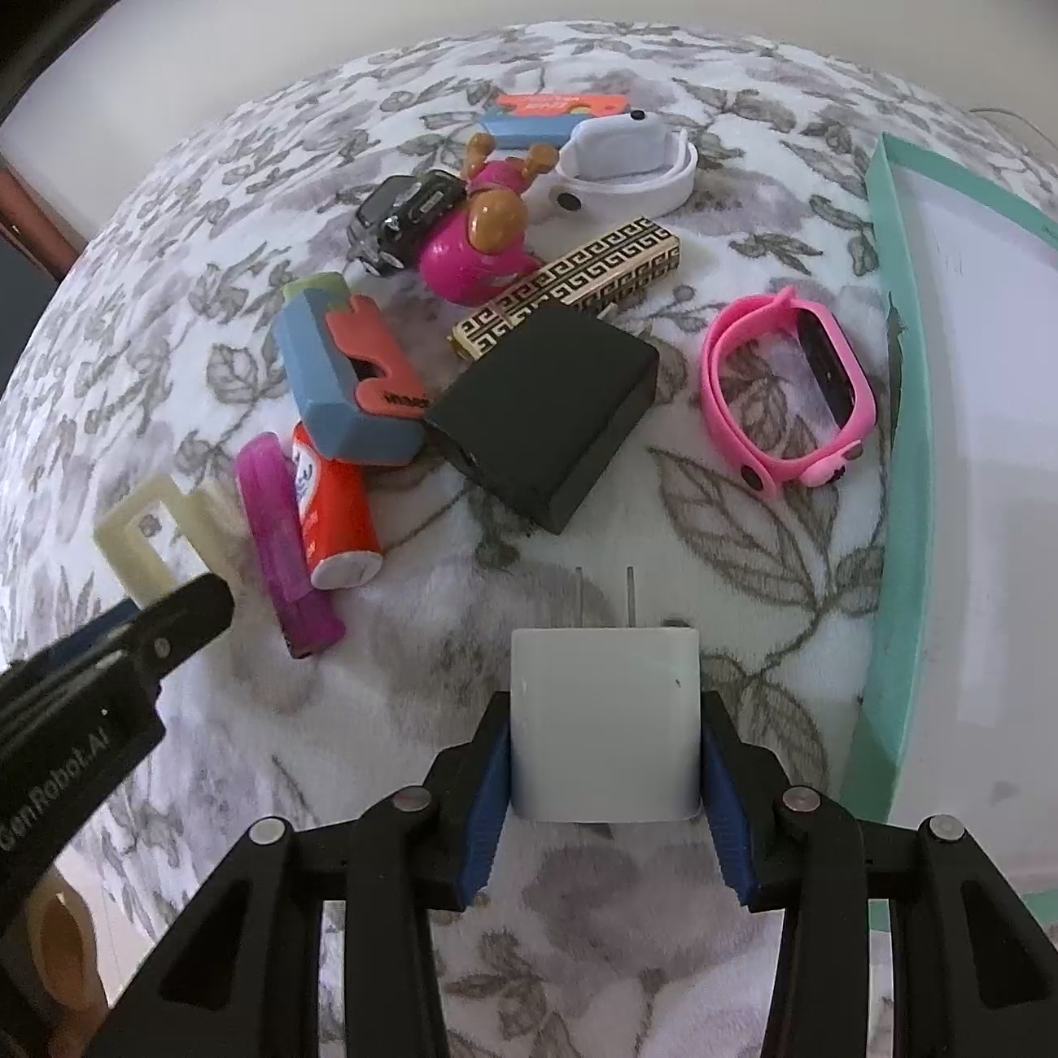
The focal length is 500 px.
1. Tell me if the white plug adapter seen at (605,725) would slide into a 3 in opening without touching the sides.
yes
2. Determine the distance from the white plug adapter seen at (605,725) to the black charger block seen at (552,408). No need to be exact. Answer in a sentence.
I get 3 in.
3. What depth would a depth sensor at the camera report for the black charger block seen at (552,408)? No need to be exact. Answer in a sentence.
That's 4 in.
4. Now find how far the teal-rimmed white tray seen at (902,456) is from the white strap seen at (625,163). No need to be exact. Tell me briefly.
Roughly 6 in.
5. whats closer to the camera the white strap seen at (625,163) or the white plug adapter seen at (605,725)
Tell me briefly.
the white plug adapter
